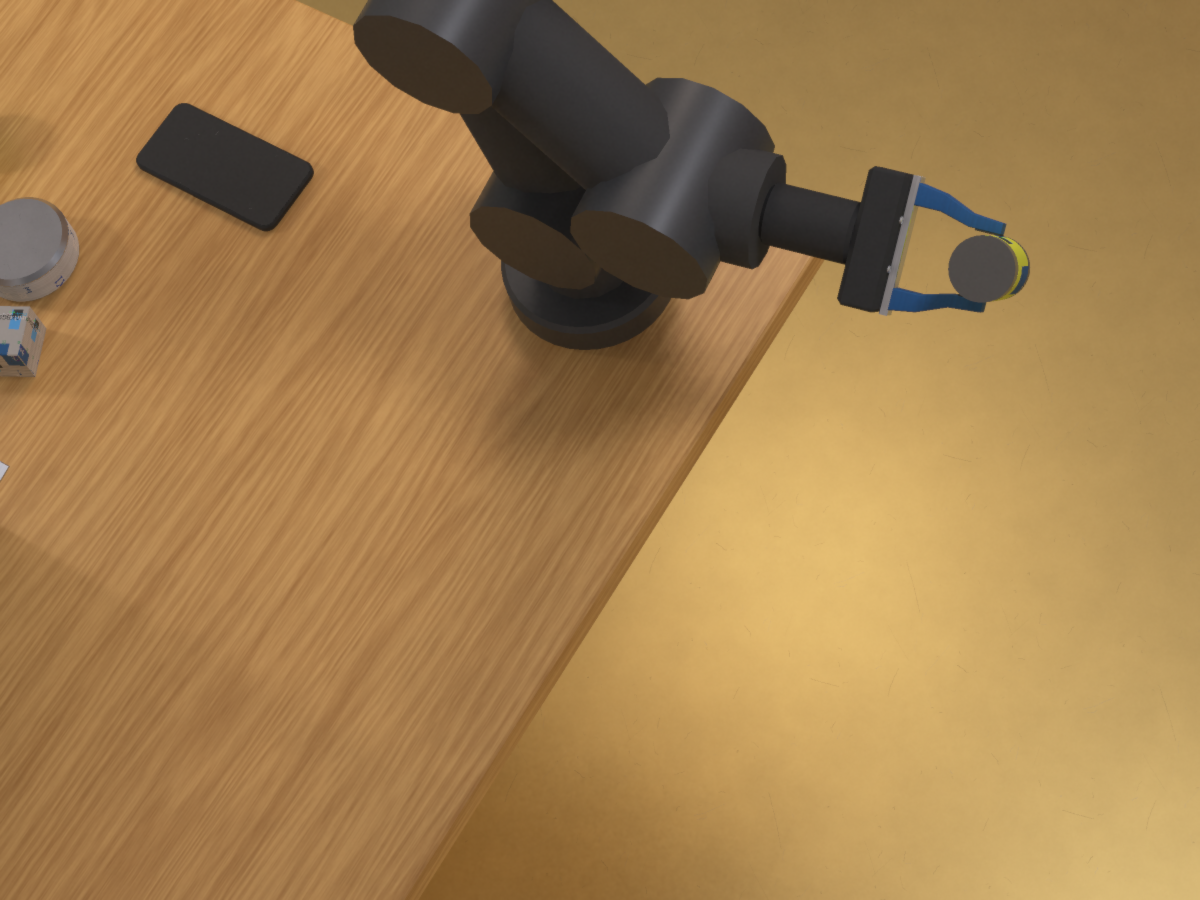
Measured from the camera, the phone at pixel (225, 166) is 204 centimetres away.
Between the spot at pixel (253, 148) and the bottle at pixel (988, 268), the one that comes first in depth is the bottle at pixel (988, 268).
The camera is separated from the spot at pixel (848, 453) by 270 centimetres.
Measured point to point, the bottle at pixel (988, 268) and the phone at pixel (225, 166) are 74 centimetres apart.
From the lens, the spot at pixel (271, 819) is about 179 centimetres away.
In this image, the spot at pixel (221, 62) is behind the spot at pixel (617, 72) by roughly 44 centimetres.
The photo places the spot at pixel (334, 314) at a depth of 197 centimetres.
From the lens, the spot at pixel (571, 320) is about 189 centimetres away.
